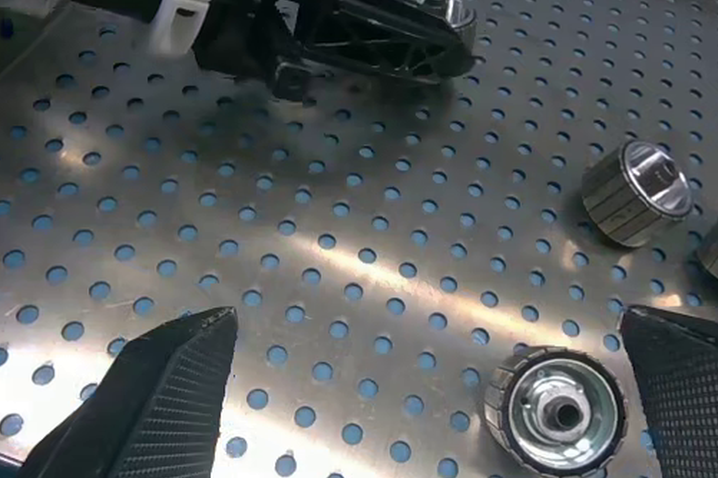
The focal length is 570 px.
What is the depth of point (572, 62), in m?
0.293
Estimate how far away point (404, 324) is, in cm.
20.1
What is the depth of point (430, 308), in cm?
20.6
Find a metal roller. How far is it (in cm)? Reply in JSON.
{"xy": [637, 195], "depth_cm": 21.5}
